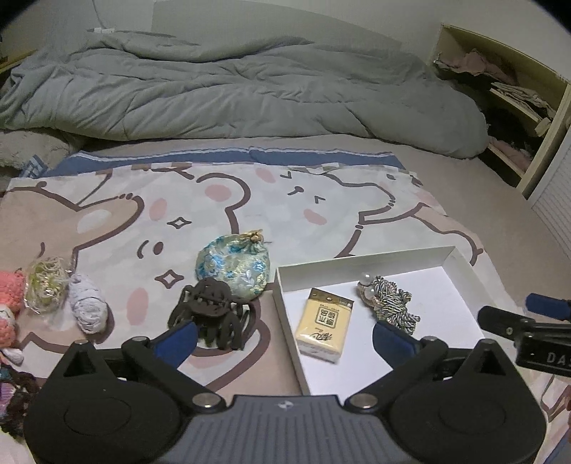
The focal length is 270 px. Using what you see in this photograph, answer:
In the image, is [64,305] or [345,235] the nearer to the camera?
[64,305]

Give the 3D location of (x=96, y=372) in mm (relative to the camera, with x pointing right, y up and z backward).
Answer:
(-59, -35, -63)

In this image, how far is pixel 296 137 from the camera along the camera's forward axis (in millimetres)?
675

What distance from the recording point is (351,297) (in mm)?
346

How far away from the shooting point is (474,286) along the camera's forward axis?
0.354 m

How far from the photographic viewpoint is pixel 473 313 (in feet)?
1.162

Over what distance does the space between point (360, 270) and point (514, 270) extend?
0.491 meters

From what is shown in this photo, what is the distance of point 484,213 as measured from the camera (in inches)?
24.23

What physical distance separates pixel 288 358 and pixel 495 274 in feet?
1.444

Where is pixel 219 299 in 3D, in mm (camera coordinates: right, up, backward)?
(-67, -39, -262)

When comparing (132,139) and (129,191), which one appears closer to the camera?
(129,191)

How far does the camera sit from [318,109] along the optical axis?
0.669 meters

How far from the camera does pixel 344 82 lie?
0.720 metres

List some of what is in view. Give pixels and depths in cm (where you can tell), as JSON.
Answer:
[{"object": "grey-white yarn roll", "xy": [87, 303], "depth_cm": 23.2}, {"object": "floral brocade pouch", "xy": [234, 268], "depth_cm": 31.7}, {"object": "clear bag", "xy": [46, 285]}, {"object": "yellow tissue pack", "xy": [323, 329], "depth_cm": 28.0}, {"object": "white shallow box", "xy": [460, 266], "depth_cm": 38.0}]

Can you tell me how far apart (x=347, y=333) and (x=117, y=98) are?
2.255 ft

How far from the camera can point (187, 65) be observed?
634 mm

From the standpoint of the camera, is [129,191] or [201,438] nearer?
[201,438]

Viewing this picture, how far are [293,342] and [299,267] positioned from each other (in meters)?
0.092
